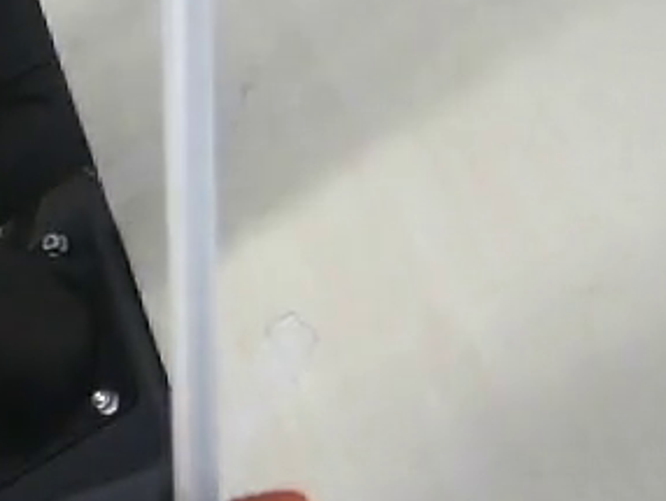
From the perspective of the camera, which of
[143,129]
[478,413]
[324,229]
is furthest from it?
[143,129]

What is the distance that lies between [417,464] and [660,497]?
0.073 m

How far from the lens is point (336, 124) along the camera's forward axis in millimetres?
446

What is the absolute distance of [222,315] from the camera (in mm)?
432

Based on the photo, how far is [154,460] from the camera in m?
0.403

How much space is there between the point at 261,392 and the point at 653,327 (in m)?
0.134

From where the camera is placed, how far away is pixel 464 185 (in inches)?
16.02

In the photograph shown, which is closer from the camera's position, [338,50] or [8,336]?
[8,336]

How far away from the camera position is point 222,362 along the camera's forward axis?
423 millimetres

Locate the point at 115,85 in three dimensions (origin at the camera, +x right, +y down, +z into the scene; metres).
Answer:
(-0.099, -0.076, 0.519)

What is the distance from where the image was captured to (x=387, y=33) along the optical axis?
1.489 ft

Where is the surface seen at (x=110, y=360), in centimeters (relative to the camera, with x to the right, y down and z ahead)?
(-8.3, 4.1, 42.4)

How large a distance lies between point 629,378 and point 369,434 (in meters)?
0.084

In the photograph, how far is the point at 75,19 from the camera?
1.809ft

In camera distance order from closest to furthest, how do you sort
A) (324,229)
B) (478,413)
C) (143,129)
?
1. (478,413)
2. (324,229)
3. (143,129)

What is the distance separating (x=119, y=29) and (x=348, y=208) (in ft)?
0.570

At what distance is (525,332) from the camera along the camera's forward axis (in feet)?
1.221

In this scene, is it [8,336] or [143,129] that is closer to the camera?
[8,336]

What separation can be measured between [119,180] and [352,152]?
0.113 m

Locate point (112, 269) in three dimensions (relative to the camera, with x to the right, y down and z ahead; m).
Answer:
(-0.088, 0.007, 0.454)

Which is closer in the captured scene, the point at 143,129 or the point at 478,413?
the point at 478,413

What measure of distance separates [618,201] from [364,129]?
0.104 meters

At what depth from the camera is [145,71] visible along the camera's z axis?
1.683 feet
